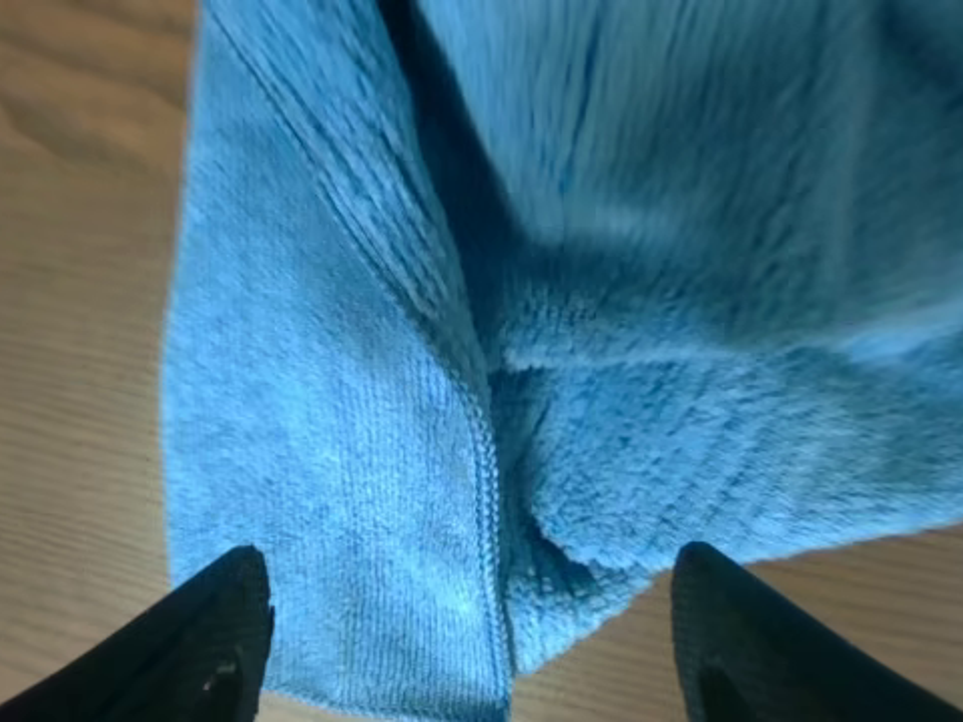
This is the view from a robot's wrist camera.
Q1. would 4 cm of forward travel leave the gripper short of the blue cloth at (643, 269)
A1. yes

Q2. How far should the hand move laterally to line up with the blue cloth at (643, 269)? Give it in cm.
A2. 4.0 cm right

